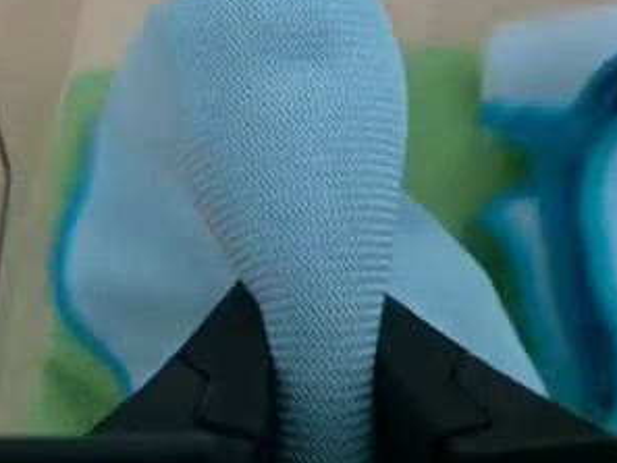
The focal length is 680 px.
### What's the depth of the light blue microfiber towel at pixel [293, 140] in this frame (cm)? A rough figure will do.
9 centimetres.

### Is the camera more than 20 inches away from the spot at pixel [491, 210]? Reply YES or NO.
NO.

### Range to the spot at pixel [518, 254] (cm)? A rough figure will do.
18 centimetres.

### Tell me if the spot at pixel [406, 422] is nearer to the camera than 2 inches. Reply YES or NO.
NO.

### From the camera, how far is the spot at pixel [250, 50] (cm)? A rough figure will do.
9 centimetres.

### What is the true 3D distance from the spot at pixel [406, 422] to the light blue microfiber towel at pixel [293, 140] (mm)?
36 millimetres.

